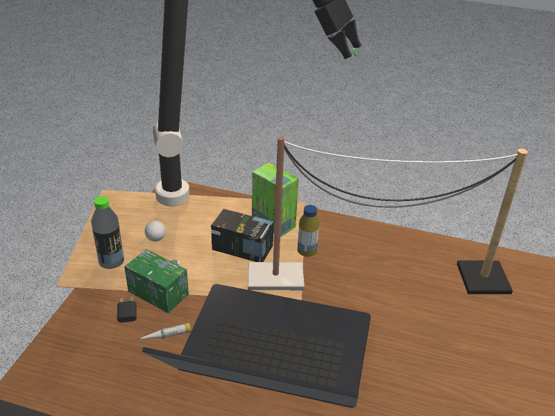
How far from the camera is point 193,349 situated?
4.117 ft

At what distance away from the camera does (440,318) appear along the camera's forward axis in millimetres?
1358

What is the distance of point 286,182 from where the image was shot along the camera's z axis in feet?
4.86

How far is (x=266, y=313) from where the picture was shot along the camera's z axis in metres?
1.34

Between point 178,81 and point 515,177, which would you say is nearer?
point 515,177

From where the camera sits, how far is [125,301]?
53.94 inches

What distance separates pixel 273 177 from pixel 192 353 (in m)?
0.46

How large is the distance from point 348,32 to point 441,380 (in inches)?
33.14

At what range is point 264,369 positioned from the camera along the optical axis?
48.03 inches

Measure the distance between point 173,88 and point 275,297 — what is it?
52.9 centimetres

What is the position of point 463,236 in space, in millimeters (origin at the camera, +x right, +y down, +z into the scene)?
(833, 126, 2868)

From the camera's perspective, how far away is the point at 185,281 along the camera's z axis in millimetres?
1358

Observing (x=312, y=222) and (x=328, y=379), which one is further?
(x=312, y=222)

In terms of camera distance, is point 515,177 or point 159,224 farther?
point 159,224

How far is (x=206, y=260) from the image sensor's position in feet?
4.86

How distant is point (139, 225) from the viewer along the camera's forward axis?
5.164 ft

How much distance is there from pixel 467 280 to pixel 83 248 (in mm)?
886

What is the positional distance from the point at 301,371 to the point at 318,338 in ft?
0.30

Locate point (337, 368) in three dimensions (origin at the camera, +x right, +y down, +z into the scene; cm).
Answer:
(11.5, 30.8, 122.7)

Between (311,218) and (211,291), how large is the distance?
0.28 m

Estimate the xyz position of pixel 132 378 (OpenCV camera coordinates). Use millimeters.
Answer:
(-276, 323, 1211)
